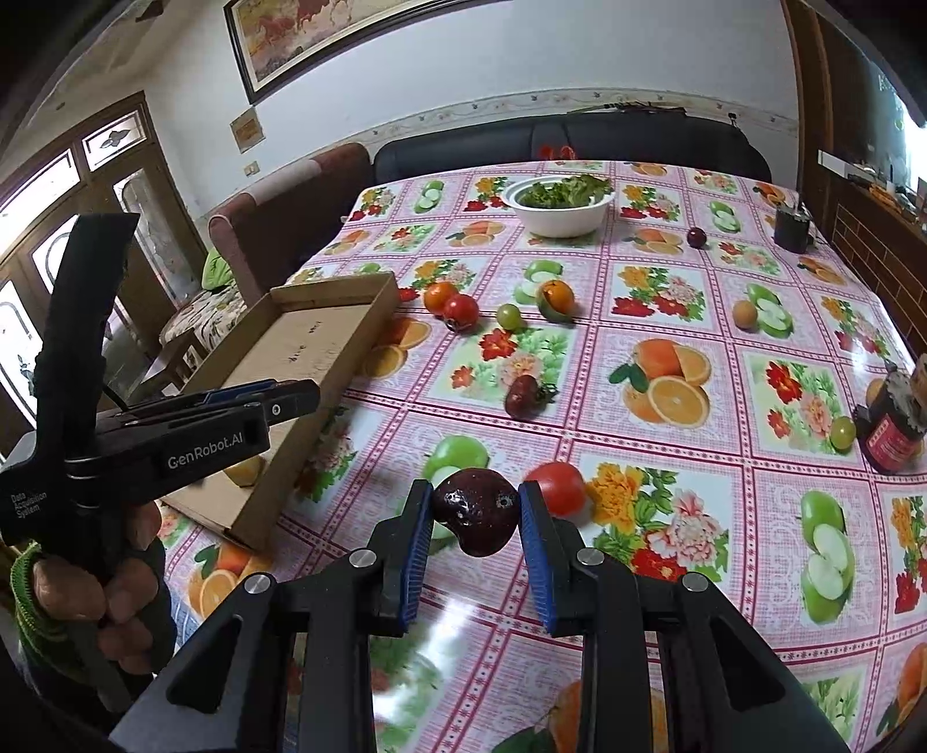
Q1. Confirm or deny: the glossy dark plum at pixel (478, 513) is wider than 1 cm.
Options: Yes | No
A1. Yes

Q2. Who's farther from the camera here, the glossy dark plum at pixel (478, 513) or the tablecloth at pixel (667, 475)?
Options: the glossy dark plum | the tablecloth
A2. the tablecloth

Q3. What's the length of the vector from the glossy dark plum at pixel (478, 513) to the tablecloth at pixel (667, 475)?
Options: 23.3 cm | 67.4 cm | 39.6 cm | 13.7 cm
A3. 13.7 cm

